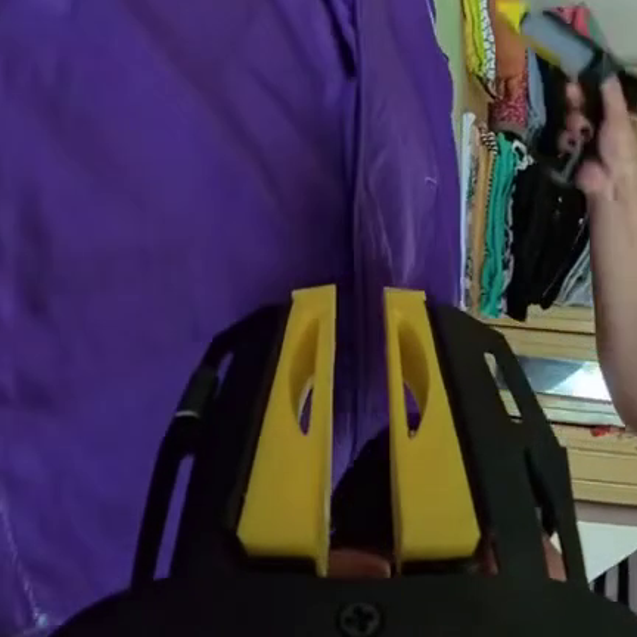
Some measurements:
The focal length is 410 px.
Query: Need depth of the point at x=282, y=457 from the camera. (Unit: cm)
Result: Around 7.7 cm.
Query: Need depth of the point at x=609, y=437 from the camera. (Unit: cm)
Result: Around 133.6 cm.
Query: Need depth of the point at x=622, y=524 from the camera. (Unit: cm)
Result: Around 130.2 cm.
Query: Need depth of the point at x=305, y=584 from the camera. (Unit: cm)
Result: Around 5.2 cm.
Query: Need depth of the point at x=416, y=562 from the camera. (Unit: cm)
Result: Around 6.1 cm.
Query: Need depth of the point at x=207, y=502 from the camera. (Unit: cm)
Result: Around 7.0 cm.
